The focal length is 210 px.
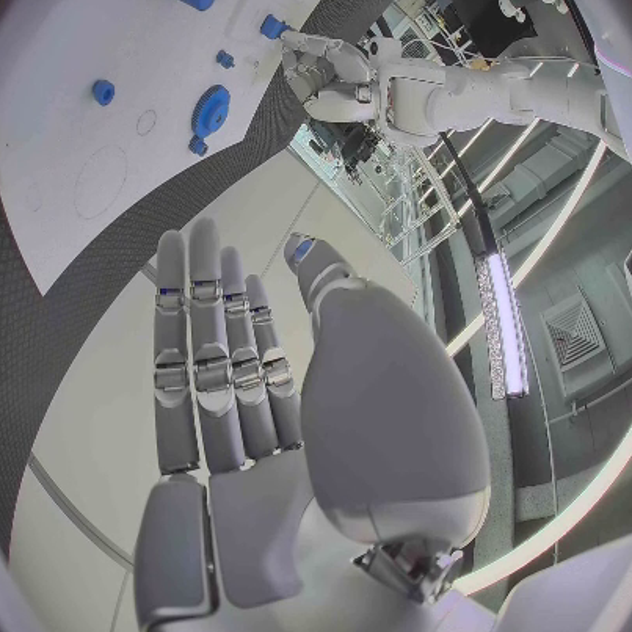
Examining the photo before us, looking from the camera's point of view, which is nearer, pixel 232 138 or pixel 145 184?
pixel 145 184

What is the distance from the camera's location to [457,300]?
2567mm

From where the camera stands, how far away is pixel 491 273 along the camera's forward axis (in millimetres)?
539

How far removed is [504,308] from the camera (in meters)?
0.49

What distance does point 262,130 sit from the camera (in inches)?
17.15

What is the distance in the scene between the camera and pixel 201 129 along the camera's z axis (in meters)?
0.21

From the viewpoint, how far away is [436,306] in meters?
2.66

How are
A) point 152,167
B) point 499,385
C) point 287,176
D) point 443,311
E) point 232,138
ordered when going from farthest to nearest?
point 443,311, point 287,176, point 499,385, point 232,138, point 152,167

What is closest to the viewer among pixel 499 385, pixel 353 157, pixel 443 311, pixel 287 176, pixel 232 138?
pixel 232 138

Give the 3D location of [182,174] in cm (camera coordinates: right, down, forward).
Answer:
(-21.3, -18.2, 27.3)

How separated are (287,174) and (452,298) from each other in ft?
8.45

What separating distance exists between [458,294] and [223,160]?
3.10 metres

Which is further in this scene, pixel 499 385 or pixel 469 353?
pixel 469 353

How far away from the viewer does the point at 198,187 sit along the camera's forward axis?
35.3 centimetres

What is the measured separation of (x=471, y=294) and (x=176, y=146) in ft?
10.26

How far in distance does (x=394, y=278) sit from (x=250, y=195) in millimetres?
1073

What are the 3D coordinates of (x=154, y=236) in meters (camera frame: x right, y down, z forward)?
(-0.283, -0.114, 0.300)

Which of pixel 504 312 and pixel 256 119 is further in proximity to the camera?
pixel 504 312

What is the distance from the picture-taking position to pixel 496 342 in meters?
0.49

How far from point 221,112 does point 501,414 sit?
8.751 ft

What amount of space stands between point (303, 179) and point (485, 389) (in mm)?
2440

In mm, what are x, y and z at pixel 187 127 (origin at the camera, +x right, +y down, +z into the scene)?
(-163, -193, 202)

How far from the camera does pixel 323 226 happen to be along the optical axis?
139.8 centimetres
